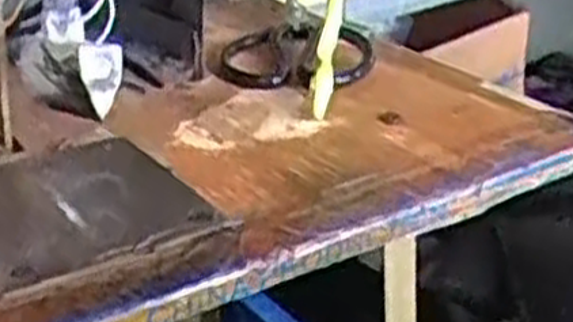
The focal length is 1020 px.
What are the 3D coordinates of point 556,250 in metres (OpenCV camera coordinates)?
(0.195, 0.065, 0.749)

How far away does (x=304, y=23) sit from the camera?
0.786m

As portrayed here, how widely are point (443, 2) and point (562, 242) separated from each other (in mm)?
434

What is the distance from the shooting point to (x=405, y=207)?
54.0 centimetres

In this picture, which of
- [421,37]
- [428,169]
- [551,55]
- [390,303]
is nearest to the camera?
[428,169]

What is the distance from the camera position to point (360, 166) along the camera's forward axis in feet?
1.913

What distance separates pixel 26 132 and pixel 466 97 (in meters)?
0.284

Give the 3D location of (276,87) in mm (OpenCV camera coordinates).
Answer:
(-7, -49, 686)

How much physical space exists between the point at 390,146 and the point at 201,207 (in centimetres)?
13.3

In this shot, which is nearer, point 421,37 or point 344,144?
point 344,144

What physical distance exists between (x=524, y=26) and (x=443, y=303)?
61.0cm

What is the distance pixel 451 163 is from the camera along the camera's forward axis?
0.584 m

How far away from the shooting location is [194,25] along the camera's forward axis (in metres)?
0.706

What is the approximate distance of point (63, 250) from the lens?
60.8cm

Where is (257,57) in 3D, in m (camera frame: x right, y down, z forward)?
(-0.021, -0.073, 0.726)

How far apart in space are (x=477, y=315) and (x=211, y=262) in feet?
1.044

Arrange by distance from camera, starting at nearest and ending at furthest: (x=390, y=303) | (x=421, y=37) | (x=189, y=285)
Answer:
(x=189, y=285)
(x=390, y=303)
(x=421, y=37)

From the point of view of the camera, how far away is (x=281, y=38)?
0.759 m

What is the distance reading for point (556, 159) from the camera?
1.948ft

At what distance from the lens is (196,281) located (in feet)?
1.574

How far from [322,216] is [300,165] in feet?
0.203

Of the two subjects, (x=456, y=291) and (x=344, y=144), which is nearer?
(x=344, y=144)

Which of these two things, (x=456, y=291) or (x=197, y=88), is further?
(x=456, y=291)
